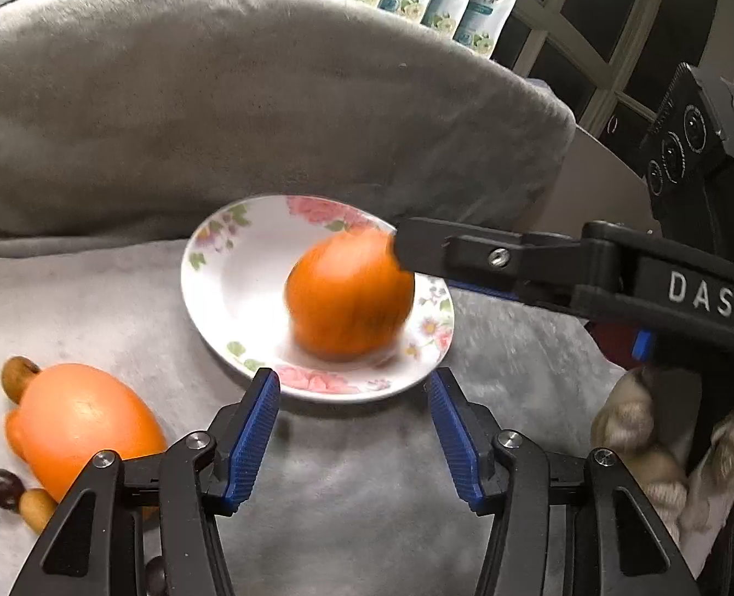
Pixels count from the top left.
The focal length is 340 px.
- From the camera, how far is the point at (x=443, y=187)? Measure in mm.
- 312 mm
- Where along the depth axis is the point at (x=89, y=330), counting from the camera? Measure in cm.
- 15.0 cm
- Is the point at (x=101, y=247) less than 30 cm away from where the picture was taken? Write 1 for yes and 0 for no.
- 1
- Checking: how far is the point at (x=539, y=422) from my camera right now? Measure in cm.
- 21.4 cm
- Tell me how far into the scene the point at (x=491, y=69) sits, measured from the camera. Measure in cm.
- 23.2 cm
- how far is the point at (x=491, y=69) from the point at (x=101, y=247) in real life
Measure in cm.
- 35.3 cm
